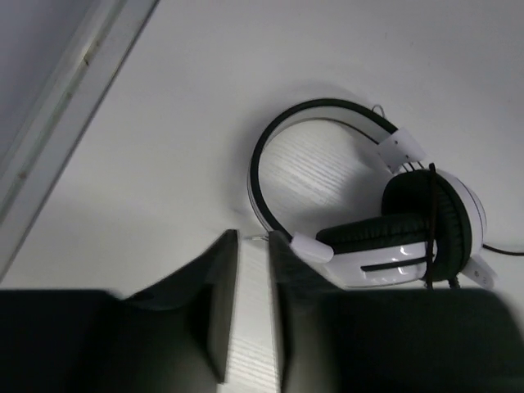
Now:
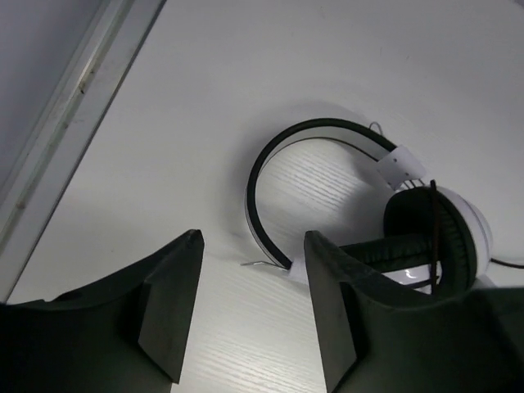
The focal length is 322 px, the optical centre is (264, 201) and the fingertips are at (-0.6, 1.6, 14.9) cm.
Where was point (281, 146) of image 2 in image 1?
[284, 125]
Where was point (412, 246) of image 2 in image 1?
[410, 224]
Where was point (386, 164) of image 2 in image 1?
[387, 147]
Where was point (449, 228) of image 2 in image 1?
[446, 207]
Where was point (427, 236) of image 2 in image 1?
[425, 216]
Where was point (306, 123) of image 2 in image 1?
[309, 102]
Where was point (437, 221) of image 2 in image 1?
[435, 201]
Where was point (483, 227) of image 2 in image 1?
[479, 210]
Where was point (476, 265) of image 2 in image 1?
[470, 245]
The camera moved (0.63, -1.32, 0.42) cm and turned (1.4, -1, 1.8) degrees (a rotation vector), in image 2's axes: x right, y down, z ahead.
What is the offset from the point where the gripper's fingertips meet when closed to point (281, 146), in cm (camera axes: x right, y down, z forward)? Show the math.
In image 1: (284, 125)
Lens distortion: small
Corrected for the turn = (284, 125) rotated by (-1.4, 1, -1.8) degrees = (287, 133)
Shift in y = 133 - 146 = -13 px
Pixels from centre = 133 - 201 = -68 px
Depth = (focal length * move down - pixels from centre * move ahead) / shift = (322 * (-1.32) - (-68) * 0.42) / (-13) = (-425.04 - (-28.56)) / (-13) = -396.48 / (-13) = 30.5 cm
Right of the camera = (x - centre x) * depth / focal length = (281 - 264) * 30.5 / 322 = 1.6 cm
Down from the camera = (y - centre y) * depth / focal length = (146 - 201) * 30.5 / 322 = -5.2 cm
Offset = (right, down, depth) - fingertips = (1.6, -5.2, 30.5) - (-0.6, 1.6, 14.9) = (2.2, -6.8, 15.6) cm
Would closing now pinch that exact spot? no
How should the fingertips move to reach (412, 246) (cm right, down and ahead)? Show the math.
In image 1: (410, 224)
Lens distortion: small
Corrected for the turn = (410, 224) rotated by (-1.4, 1, -1.8) degrees = (418, 227)
Shift in y = 227 - 246 = -19 px
Pixels from centre = 227 - 201 = 26 px
Depth = (focal length * move down - pixels from centre * move ahead) / shift = (322 * (-1.32) - 26 * 0.42) / (-19) = (-425.04 - 10.92) / (-19) = -435.96 / (-19) = 22.9 cm
Right of the camera = (x - centre x) * depth / focal length = (412 - 264) * 22.9 / 322 = 10.5 cm
Down from the camera = (y - centre y) * depth / focal length = (246 - 201) * 22.9 / 322 = 3.2 cm
Offset = (right, down, depth) - fingertips = (10.5, 3.2, 22.9) - (-0.6, 1.6, 14.9) = (11.1, 1.6, 8.0) cm
Would closing now pinch that exact spot? no
